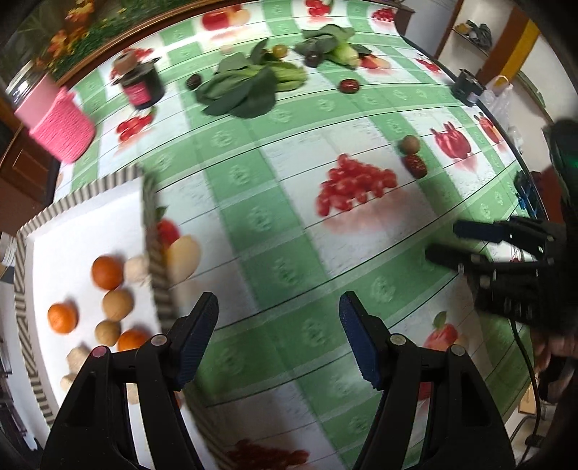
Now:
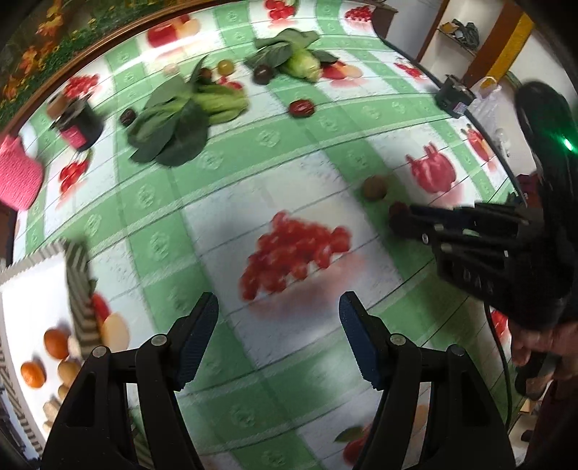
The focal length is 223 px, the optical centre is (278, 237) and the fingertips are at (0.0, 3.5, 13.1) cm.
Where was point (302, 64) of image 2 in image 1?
[345, 53]
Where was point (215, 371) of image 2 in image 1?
[292, 282]
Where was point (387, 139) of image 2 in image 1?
[415, 115]
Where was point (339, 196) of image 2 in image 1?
[384, 149]
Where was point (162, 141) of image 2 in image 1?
[236, 99]
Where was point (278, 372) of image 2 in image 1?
[349, 282]
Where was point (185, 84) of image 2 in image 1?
[247, 60]
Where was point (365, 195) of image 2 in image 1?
[402, 150]
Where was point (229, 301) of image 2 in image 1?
[307, 216]
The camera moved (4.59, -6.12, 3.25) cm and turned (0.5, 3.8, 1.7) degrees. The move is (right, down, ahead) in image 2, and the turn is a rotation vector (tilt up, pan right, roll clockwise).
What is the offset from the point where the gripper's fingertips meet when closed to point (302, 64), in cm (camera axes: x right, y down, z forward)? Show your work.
Match in image 1: (345, 53)
Lens distortion: too large to triangulate
Depth: about 20.7 cm
Right of the camera: about 2.9 cm
Down from the camera: about -20.7 cm
From the fingertips = (right, down, depth) - fingertips = (2.9, -20.7, 20.7) - (0.0, 3.5, 13.1) = (2.9, -24.2, 7.6) cm
Between the fingers? no
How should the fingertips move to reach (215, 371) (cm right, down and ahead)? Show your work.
Match in image 1: (292, 282)
Lens distortion: too large to triangulate
Depth: about 13.6 cm
Right of the camera: about -4.6 cm
Down from the camera: about 9.7 cm
From the fingertips = (right, down, depth) - fingertips = (-4.6, 9.7, 13.6) - (0.0, 3.5, 13.1) = (-4.6, 6.2, 0.5) cm
Between the fingers? no
